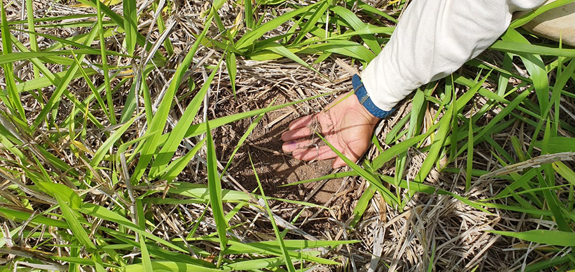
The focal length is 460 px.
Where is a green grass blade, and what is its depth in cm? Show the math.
Location: (165, 111)
Edge pixels: (133, 182), (209, 16)
Size in the image = √((209 - 133)² + (182 - 16)²) = 183 px
True size ≈ 25.5 cm
Distance from the camera = focal length × true size / size in the image = 460 × 25.5 / 183 = 64.1 cm
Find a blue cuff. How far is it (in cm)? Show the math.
Location: (367, 99)
Edge pixels: (351, 77), (383, 118)
Size in the image = √((383 - 351)² + (118 - 77)²) = 52 px
True size ≈ 9.1 cm
Distance from the camera = focal length × true size / size in the image = 460 × 9.1 / 52 = 80.5 cm
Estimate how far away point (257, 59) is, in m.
0.809
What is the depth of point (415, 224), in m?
0.765
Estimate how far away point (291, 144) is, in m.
0.845
